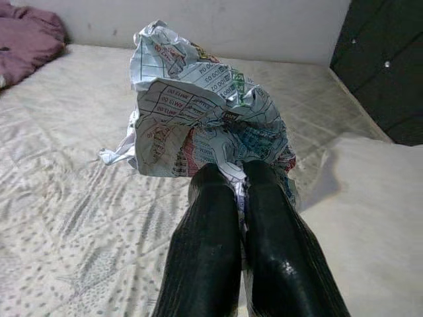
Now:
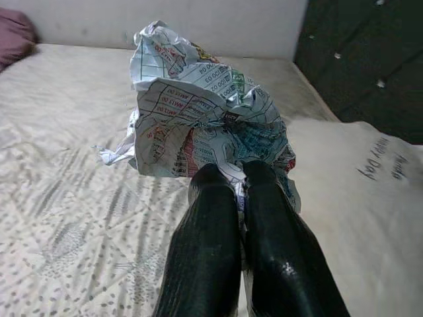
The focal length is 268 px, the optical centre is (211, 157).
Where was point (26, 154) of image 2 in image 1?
[55, 164]
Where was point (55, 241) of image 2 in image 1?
[84, 268]
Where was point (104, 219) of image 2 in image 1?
[136, 244]
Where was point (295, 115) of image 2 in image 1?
[337, 129]
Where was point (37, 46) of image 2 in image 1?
[68, 47]
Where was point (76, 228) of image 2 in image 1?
[107, 254]
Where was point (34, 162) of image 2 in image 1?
[64, 173]
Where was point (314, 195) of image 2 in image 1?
[390, 243]
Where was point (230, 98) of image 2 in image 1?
moved
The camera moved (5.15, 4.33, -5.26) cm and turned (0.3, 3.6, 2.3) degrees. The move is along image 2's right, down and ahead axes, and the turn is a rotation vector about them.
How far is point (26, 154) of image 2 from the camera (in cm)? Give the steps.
Match in image 1: (55, 164)
Lens distortion: small
Corrected for the turn = (55, 164) rotated by (-0.3, -3.6, -2.3) degrees = (32, 173)
Disparity in y = 173 - 154 = 19 px
Pixels from centre = 173 - 157 = 16 px
Depth = (focal length * move down - pixels from centre * move ahead) / disparity = (268 * 4.33 - 16 * (-5.26)) / 19 = (1160.44 - (-84.16)) / 19 = 1244.6 / 19 = 65.5 cm
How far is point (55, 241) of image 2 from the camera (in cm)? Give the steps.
Match in image 1: (84, 268)
Lens distortion: small
Corrected for the turn = (84, 268) rotated by (-0.3, -3.6, -2.3) degrees = (67, 279)
Disparity in y = 279 - 241 = 38 px
Pixels from centre = 279 - 157 = 122 px
Depth = (focal length * move down - pixels from centre * move ahead) / disparity = (268 * 4.33 - 122 * (-5.26)) / 38 = (1160.44 - (-641.72)) / 38 = 1802.16 / 38 = 47.4 cm
